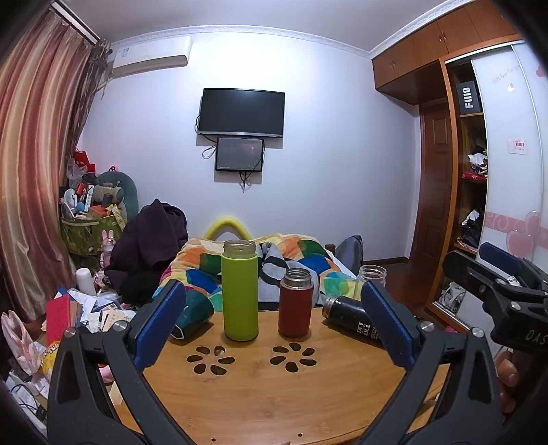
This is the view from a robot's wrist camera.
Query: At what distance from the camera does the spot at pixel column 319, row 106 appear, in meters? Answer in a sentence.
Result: The spot at pixel column 319, row 106 has a depth from the camera of 1.80 meters.
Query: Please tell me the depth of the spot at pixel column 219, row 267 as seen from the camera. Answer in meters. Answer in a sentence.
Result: The camera's distance to the spot at pixel column 219, row 267 comes out to 0.87 meters.
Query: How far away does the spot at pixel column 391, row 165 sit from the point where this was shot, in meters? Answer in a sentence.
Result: The range from the camera to the spot at pixel column 391, row 165 is 2.07 meters.
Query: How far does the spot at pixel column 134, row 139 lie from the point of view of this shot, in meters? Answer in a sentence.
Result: From where the picture was taken, the spot at pixel column 134, row 139 is about 1.55 meters away.
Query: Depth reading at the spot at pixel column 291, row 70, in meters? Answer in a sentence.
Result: Relative to the camera, the spot at pixel column 291, row 70 sits at a depth of 1.67 meters.
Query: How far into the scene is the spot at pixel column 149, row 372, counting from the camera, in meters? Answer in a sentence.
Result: Looking through the camera, the spot at pixel column 149, row 372 is about 0.21 meters away.
